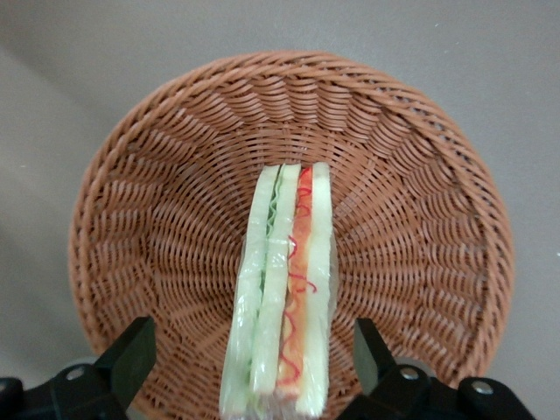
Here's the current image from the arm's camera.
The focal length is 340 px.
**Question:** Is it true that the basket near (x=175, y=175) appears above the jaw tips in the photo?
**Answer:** yes

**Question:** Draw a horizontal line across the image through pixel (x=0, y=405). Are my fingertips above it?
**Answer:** yes

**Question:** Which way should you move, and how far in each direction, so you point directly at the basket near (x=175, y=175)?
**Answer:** 2.7in left; 2.6in up

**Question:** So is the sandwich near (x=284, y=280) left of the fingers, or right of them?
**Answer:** right

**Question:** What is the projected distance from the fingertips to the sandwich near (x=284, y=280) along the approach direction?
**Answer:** 0.9in

